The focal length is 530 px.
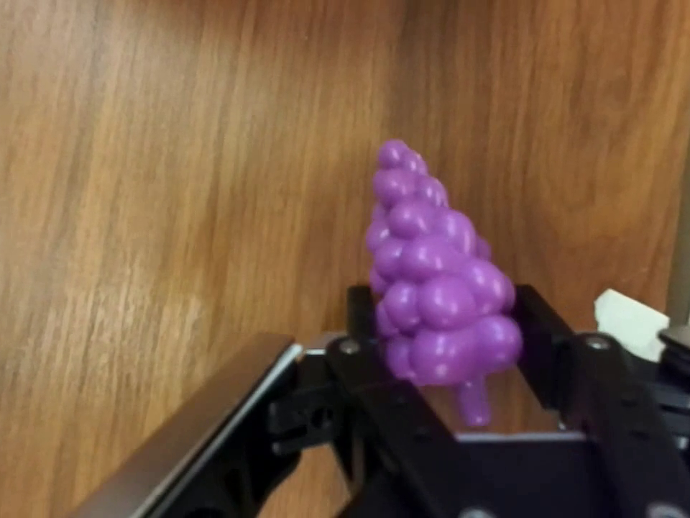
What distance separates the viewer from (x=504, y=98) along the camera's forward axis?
0.183m

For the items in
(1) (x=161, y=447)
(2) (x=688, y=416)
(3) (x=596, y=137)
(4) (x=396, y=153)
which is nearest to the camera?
(1) (x=161, y=447)

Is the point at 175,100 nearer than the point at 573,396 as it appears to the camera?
No

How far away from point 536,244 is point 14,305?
0.585ft

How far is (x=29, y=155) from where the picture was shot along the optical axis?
0.174 metres

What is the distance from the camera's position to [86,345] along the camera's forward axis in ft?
0.582

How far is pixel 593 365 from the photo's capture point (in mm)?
107

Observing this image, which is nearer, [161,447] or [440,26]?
[161,447]

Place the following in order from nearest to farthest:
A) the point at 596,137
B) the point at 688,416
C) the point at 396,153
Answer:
the point at 688,416
the point at 396,153
the point at 596,137

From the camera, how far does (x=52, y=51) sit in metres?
0.173

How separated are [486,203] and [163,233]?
0.111 metres

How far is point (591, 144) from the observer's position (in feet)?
0.611

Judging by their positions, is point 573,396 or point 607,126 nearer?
point 573,396

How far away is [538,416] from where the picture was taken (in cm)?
18.9

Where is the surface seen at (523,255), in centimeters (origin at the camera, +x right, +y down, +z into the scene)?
(6.4, -0.1, 18.6)

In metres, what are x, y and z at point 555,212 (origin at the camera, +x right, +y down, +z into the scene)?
(0.075, -0.017, 0.186)

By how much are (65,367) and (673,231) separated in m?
0.217

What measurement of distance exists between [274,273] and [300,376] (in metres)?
0.064

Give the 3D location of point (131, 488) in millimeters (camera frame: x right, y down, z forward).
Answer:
(-32, 34, 80)

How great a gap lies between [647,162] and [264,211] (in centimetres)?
13.8

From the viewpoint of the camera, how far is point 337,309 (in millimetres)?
182

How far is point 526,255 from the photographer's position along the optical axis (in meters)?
0.186

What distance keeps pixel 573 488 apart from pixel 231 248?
0.129 metres
